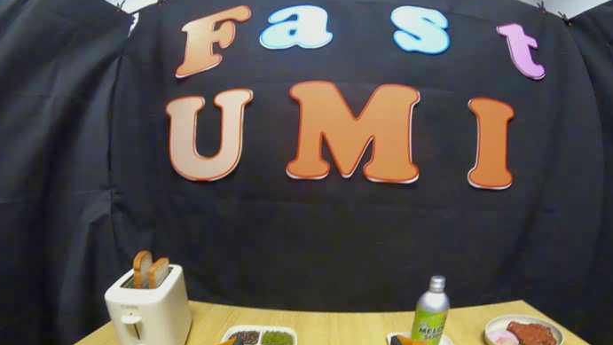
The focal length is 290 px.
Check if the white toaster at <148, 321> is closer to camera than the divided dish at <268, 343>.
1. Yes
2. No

1.

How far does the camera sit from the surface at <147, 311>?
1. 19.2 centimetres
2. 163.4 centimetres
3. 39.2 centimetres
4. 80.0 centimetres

3.

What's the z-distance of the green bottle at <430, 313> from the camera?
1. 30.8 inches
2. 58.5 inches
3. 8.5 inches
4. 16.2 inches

4.

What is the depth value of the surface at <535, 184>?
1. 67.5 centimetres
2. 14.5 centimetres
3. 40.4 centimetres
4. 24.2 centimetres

1.

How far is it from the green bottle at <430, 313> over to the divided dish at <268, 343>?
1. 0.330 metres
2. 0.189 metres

1.

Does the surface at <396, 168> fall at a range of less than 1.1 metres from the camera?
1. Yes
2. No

1.

